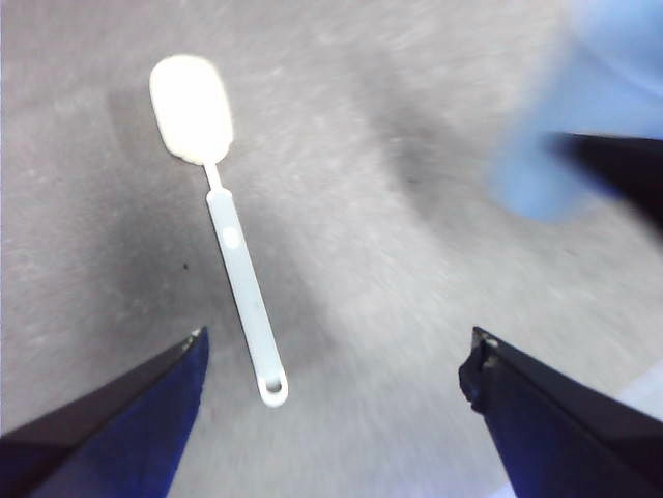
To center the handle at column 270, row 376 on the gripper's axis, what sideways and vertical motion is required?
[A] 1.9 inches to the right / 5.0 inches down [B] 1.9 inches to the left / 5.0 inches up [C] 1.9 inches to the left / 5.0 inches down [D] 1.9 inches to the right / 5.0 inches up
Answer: C
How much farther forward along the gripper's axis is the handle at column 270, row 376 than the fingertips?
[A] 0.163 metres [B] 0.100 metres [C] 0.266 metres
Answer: A
